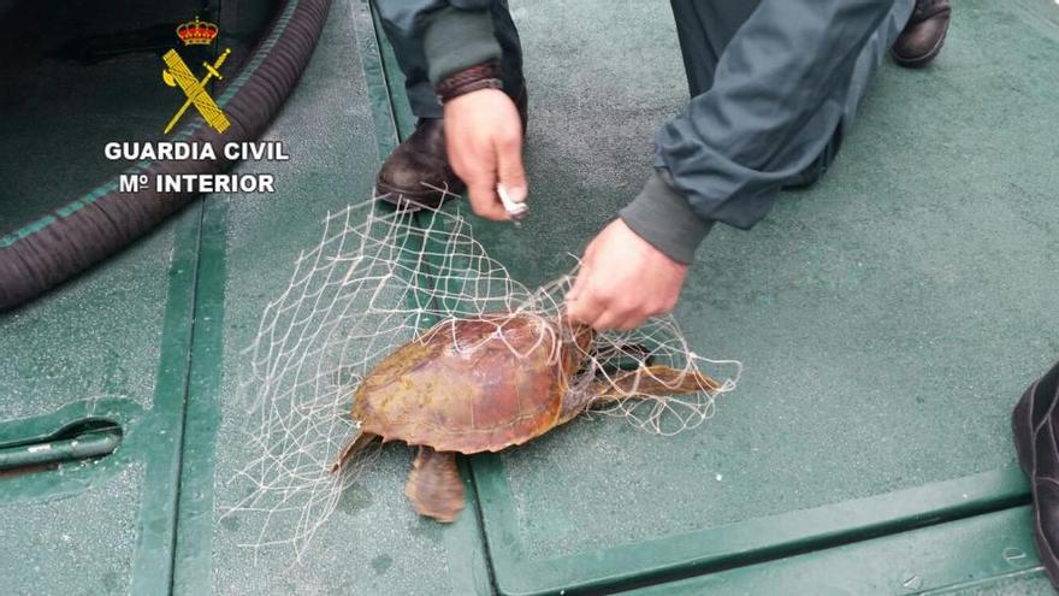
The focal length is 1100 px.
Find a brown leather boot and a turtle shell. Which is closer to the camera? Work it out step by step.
Brown leather boot: pixel (425, 166), depth ≈ 147.3 cm
Turtle shell: pixel (471, 385), depth ≈ 121.4 cm
Comparison: 121.4 < 147.3
Closer to the camera: turtle shell
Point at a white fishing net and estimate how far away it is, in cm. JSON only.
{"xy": [391, 312], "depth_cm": 132.6}
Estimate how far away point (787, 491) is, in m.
1.218
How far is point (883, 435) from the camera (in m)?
1.267
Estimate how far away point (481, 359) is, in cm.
122.9
